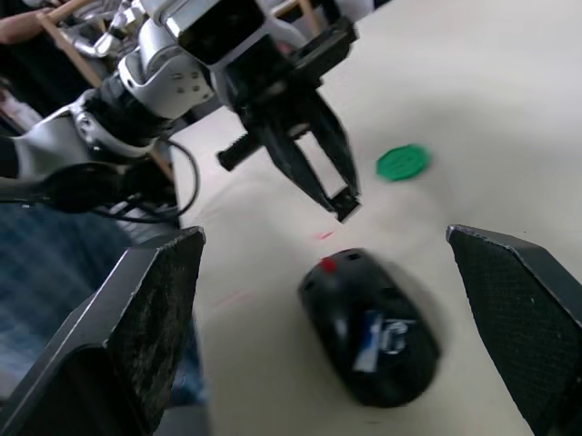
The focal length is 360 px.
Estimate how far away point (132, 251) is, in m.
0.07
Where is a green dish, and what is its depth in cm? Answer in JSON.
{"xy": [400, 162], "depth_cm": 31.7}
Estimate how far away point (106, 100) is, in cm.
28.3
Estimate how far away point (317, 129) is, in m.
0.20
